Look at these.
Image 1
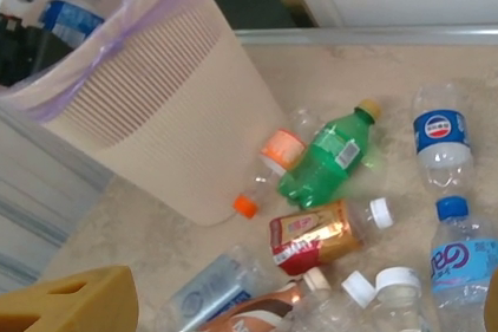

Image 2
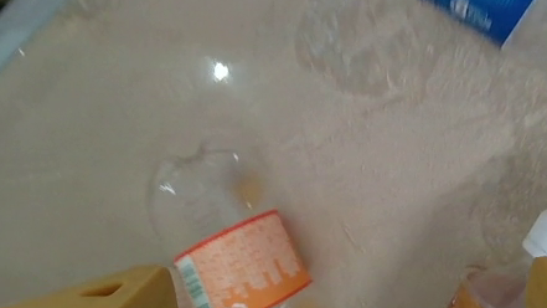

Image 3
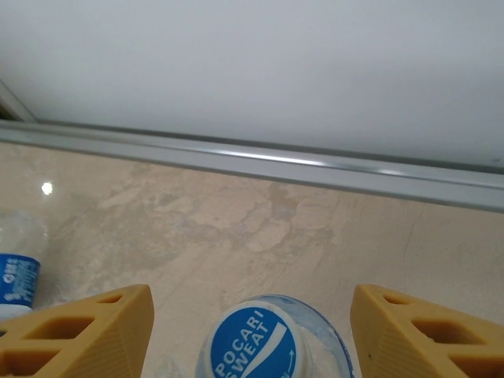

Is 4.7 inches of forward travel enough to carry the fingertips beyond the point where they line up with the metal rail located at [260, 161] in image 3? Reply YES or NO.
NO.
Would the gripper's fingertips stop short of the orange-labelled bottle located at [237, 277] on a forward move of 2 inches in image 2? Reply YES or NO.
YES.
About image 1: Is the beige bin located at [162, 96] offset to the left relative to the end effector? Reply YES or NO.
YES.
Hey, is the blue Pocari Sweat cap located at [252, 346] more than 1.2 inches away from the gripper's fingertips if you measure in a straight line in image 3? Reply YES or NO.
NO.
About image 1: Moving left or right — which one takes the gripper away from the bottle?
left
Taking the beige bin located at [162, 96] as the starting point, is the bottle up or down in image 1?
down
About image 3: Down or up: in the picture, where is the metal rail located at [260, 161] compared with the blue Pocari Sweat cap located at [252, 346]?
up
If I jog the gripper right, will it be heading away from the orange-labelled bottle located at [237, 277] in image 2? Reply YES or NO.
YES.
